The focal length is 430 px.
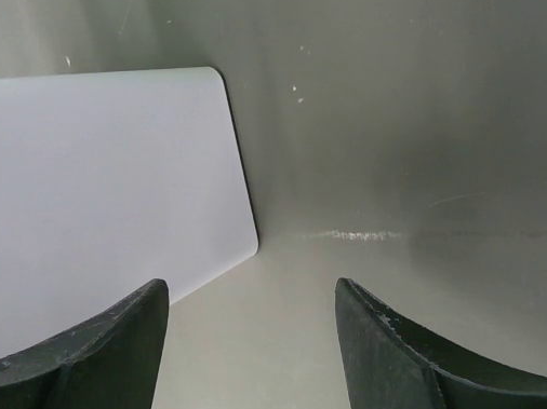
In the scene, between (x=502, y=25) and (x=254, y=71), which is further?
(x=254, y=71)

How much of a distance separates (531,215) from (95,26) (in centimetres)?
23.5

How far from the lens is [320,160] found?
0.559ft

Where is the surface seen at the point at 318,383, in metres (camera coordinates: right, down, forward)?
(0.023, 0.091, 0.211)

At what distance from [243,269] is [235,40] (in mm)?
111

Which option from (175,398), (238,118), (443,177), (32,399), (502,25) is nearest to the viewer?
(32,399)

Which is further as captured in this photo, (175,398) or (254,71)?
(175,398)

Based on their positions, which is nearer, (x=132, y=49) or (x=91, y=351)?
(x=91, y=351)

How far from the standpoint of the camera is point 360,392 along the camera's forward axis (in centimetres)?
11.1

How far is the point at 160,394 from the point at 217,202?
0.766ft

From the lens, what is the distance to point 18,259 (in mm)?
119

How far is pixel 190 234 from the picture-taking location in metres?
0.171

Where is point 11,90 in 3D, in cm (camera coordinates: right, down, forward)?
(-7.7, -3.4, 12.3)

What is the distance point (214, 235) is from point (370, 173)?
0.070 m

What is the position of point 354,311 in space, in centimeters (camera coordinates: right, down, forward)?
(2.3, 3.1, 12.0)

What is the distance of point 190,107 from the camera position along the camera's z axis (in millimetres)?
173

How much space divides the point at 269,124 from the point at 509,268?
0.105 meters

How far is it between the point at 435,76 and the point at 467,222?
1.90 inches

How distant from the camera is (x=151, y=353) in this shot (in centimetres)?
12.2

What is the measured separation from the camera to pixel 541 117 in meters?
0.120

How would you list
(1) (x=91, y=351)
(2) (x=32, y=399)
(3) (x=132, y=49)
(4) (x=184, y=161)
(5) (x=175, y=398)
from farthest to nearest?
(5) (x=175, y=398) > (3) (x=132, y=49) > (4) (x=184, y=161) > (1) (x=91, y=351) > (2) (x=32, y=399)

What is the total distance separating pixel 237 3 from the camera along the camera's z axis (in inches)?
6.87

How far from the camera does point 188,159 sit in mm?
171
